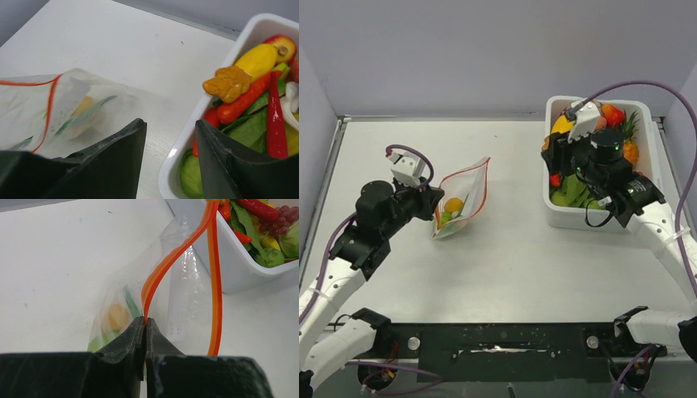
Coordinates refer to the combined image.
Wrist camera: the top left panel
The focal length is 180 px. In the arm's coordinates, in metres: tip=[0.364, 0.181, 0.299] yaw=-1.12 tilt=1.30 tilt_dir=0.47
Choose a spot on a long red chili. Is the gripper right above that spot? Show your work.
Long red chili: at (275, 116)
Spot straight below the gripper: (176, 148)
Error right in the image: about 0.165 m
Error up in the image: about 0.051 m
Image right, in the arm's axes = (cos(yaw), sin(yaw)) = (cos(-1.12), sin(-1.12)) = (0.436, -0.900)
Image up, in the arm's axes = (-sin(yaw), cos(yaw)) = (0.900, 0.436)
Move = error right * image right + error up * image up = 0.165 * (0.436, -0.900) + 0.051 * (0.900, 0.436) = (0.118, -0.126) m
Goal = tip + move = (0.364, 0.181) + (0.118, -0.126) = (0.482, 0.055) m
Distance to move = sqrt(0.118^2 + (-0.126)^2) = 0.173 m
Lined up (within 0.02 m)? 0.173 >= 0.02, so no
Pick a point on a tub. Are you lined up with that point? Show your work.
Tub: at (173, 166)
Spot straight below the gripper: (176, 148)
Error right in the image: about -0.005 m
Error up in the image: about -0.027 m
Image right, in the arm's axes = (cos(yaw), sin(yaw)) = (cos(-1.12), sin(-1.12)) = (0.436, -0.900)
Image up, in the arm's axes = (-sin(yaw), cos(yaw)) = (0.900, 0.436)
Move = error right * image right + error up * image up = -0.005 * (0.436, -0.900) + (-0.027) * (0.900, 0.436) = (-0.026, -0.007) m
Goal = tip + move = (0.364, 0.181) + (-0.026, -0.007) = (0.338, 0.174) m
Distance to move = sqrt((-0.026)^2 + (-0.007)^2) = 0.027 m
Lined up (within 0.02 m)? 0.027 >= 0.02, so no
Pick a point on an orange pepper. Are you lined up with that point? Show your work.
Orange pepper: at (241, 101)
Spot straight below the gripper: (176, 148)
Error right in the image: about 0.115 m
Error up in the image: about 0.081 m
Image right, in the arm's axes = (cos(yaw), sin(yaw)) = (cos(-1.12), sin(-1.12)) = (0.436, -0.900)
Image up, in the arm's axes = (-sin(yaw), cos(yaw)) = (0.900, 0.436)
Move = error right * image right + error up * image up = 0.115 * (0.436, -0.900) + 0.081 * (0.900, 0.436) = (0.123, -0.068) m
Goal = tip + move = (0.364, 0.181) + (0.123, -0.068) = (0.487, 0.113) m
Distance to move = sqrt(0.123^2 + (-0.068)^2) = 0.141 m
Lined up (within 0.02 m)? 0.141 >= 0.02, so no
